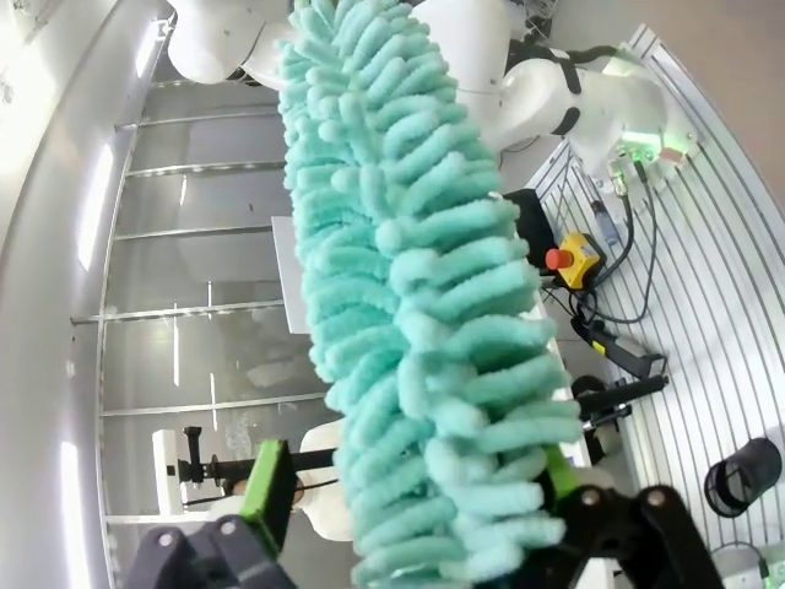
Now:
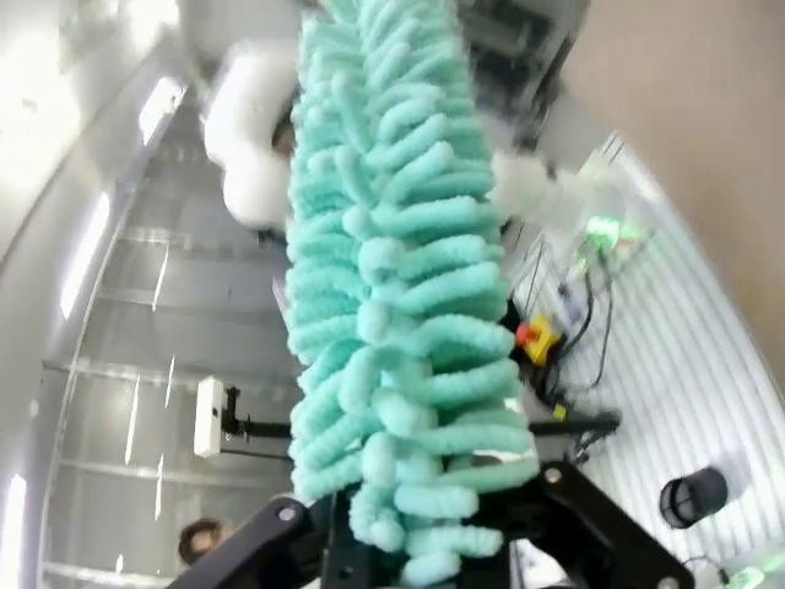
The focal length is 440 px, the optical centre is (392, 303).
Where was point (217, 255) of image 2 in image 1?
[233, 172]
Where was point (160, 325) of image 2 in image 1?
[186, 252]
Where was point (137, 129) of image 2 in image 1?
[129, 63]
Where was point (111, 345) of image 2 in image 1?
[139, 283]
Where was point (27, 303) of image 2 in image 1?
[44, 269]
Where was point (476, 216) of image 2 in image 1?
moved
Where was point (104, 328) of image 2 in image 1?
[128, 270]
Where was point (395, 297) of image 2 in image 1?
moved
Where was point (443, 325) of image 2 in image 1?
moved
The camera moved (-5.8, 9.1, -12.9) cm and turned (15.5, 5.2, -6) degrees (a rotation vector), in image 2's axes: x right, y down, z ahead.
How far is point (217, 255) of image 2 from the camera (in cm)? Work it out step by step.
Match in image 1: (233, 172)
Lens distortion: too large to triangulate
Depth ≈ 338.0 cm
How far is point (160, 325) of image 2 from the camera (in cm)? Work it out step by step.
Match in image 1: (186, 252)
Lens distortion: too large to triangulate
Depth ≈ 277.4 cm
